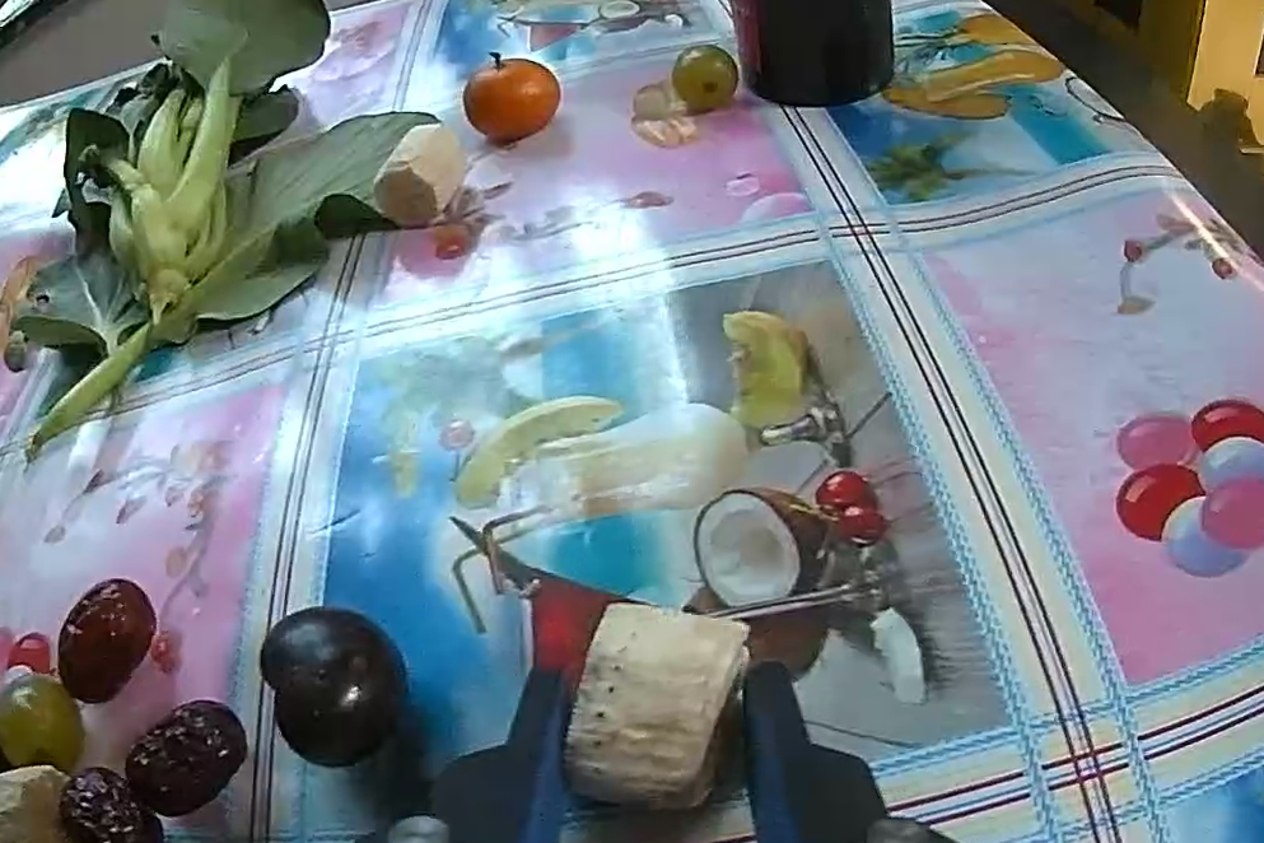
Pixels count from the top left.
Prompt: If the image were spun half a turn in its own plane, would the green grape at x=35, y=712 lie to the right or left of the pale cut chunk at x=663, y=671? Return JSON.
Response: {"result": "right"}

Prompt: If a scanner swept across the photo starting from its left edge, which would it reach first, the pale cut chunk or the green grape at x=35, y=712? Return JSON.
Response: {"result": "the green grape"}

